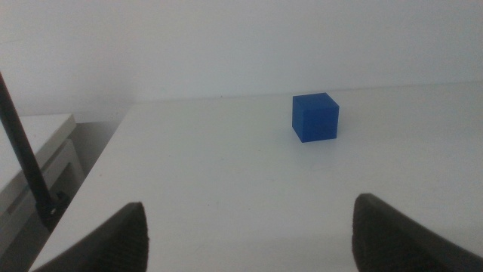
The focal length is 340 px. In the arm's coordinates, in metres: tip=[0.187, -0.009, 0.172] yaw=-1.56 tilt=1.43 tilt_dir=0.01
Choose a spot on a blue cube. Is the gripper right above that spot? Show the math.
Blue cube: pixel (315, 116)
Where the gripper would land: below the picture
Offset right in the picture: about 0.093 m
Offset up in the picture: about 0.329 m
Picture right, in the arm's axes = (cos(yaw), sin(yaw)) = (cos(-1.56), sin(-1.56)) = (0.011, -1.000)
Picture up, in the arm's axes = (-sin(yaw), cos(yaw)) = (1.000, 0.011)
Move = offset right * picture right + offset up * picture up = 0.093 * (0.011, -1.000) + 0.329 * (1.000, 0.011) = (0.330, -0.089) m
Goal = tip + move = (0.187, -0.009) + (0.330, -0.089) = (0.517, -0.098) m
Length of the move = sqrt(0.330^2 + (-0.089)^2) = 0.342 m
Lined up (within 0.02 m)? 0.342 >= 0.02, so no
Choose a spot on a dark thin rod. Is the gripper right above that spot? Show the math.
Dark thin rod: pixel (26, 162)
Where the gripper would land: below the picture
Offset right in the picture: about -0.291 m
Offset up in the picture: about 0.290 m
Picture right, in the arm's axes = (cos(yaw), sin(yaw)) = (cos(-1.56), sin(-1.56)) = (0.011, -1.000)
Picture up, in the arm's axes = (-sin(yaw), cos(yaw)) = (1.000, 0.011)
Move = offset right * picture right + offset up * picture up = -0.291 * (0.011, -1.000) + 0.290 * (1.000, 0.011) = (0.287, 0.294) m
Goal = tip + move = (0.187, -0.009) + (0.287, 0.294) = (0.474, 0.285) m
Length of the move = sqrt(0.287^2 + 0.294^2) = 0.411 m
Lined up (within 0.02 m)? 0.411 >= 0.02, so no
